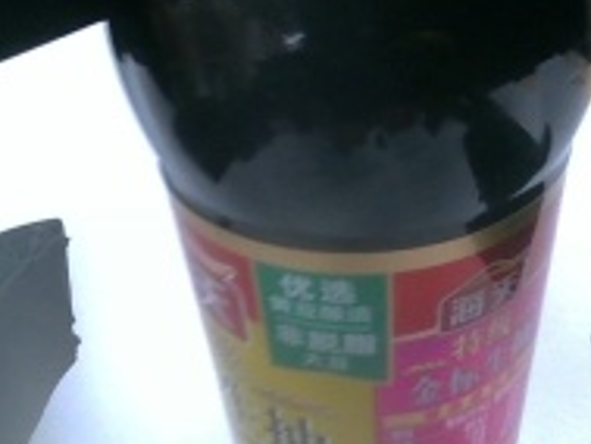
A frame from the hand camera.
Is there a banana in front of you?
No, there isn't
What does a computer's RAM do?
Holds data temporarily while programs use it
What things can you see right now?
A dark bottle, a grey object, a white surface
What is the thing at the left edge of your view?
It's a flat-looking grey object with a rough, uneven right edge, possibly part of a gripper.
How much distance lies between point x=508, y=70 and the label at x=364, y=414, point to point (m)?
Around 0.055m
